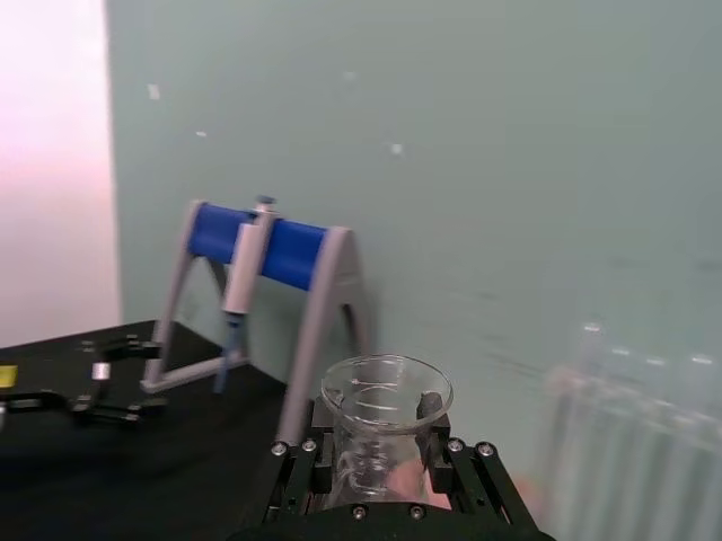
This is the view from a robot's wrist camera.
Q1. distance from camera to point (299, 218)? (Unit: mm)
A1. 620

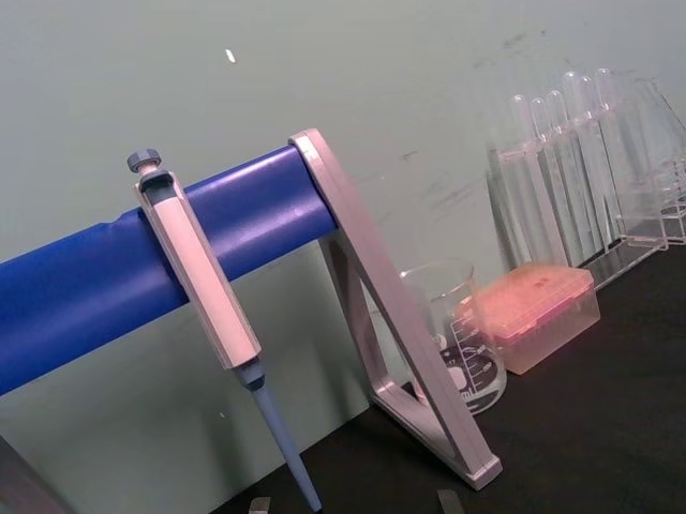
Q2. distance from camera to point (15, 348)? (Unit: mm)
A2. 234

